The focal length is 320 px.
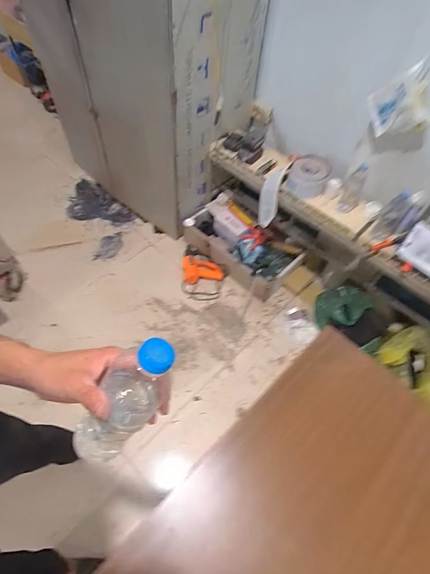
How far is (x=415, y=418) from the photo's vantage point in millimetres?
596

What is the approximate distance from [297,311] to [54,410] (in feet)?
3.927

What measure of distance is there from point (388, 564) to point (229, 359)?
1042 millimetres

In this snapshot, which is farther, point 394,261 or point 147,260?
point 147,260

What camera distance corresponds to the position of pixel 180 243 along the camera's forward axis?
179.8 centimetres

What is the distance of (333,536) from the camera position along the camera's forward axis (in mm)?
491

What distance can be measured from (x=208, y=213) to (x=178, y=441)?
1.167 meters

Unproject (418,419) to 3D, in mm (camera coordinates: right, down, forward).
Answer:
(376, 245, 595)

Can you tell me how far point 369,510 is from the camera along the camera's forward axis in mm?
511

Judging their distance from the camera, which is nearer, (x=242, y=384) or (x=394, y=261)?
(x=394, y=261)

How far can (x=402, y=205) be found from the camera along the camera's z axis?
1.199m

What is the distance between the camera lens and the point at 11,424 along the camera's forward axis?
0.739 m

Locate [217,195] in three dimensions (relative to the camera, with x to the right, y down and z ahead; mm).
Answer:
(11, -513, 1805)

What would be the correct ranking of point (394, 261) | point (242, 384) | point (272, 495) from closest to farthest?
1. point (272, 495)
2. point (394, 261)
3. point (242, 384)

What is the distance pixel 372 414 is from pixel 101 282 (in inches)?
56.65

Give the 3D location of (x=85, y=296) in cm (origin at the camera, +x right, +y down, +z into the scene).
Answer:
(-68.2, 5.1, 168.2)

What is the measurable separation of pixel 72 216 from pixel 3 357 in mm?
1684

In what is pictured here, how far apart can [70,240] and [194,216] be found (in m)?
0.703

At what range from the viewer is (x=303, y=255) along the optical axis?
65.57 inches

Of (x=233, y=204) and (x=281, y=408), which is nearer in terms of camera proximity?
(x=281, y=408)

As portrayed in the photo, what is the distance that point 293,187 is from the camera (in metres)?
1.379

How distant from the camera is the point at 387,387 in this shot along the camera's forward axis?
24.68 inches

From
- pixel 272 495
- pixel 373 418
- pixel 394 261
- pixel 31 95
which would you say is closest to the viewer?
pixel 272 495
